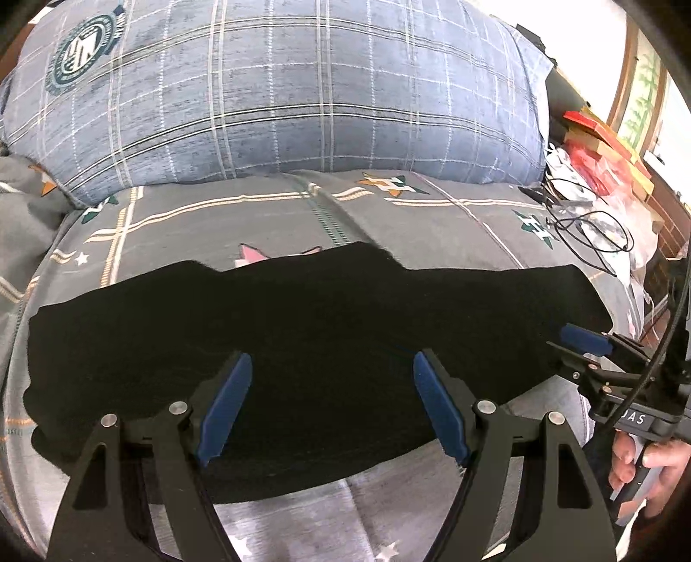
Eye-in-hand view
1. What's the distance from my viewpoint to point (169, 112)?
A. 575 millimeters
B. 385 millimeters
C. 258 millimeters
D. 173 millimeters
C
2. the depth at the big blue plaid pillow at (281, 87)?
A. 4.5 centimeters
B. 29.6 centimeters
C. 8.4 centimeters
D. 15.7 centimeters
B
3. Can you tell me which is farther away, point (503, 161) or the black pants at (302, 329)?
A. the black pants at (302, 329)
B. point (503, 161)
B
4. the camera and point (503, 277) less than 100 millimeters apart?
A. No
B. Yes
A
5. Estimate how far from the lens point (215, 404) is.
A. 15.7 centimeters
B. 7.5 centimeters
B
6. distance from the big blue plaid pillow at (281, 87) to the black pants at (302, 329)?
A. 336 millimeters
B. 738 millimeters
A
